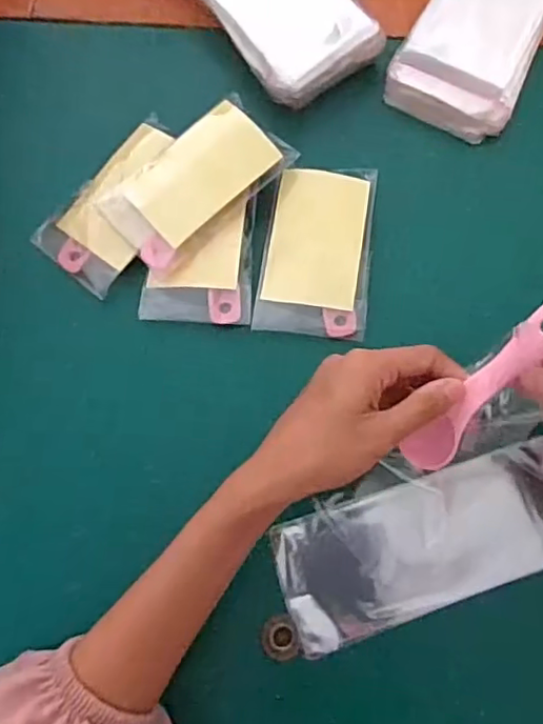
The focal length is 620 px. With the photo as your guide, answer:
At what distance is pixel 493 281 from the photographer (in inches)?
16.63

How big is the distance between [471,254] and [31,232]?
29.9 centimetres

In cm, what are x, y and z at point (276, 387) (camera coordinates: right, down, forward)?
(0.5, 1.6, 40.3)

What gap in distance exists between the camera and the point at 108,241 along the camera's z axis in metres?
0.414

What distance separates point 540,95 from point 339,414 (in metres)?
0.305

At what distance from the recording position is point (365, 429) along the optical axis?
30.7 centimetres

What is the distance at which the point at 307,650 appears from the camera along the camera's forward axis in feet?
1.144

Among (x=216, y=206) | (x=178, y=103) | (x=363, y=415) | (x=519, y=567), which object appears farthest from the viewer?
(x=178, y=103)

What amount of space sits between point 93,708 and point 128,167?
31.1cm

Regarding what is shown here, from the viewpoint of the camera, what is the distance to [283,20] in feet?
1.354

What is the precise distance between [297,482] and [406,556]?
111 millimetres

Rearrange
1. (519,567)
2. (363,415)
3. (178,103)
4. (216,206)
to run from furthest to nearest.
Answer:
(178,103)
(216,206)
(519,567)
(363,415)

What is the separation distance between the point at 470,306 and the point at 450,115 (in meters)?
0.133

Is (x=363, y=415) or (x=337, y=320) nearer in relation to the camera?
(x=363, y=415)

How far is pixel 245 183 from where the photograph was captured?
399 mm

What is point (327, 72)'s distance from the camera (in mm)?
409

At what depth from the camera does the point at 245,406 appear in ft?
1.327

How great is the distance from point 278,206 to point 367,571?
0.236 meters

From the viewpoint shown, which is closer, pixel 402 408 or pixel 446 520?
pixel 402 408

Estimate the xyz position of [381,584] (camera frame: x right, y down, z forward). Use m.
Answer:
(0.066, 0.129, 0.364)

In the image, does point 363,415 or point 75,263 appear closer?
point 363,415

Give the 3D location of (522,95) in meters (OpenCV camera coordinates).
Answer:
(0.184, -0.195, 0.434)

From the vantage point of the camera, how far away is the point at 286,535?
0.374 metres
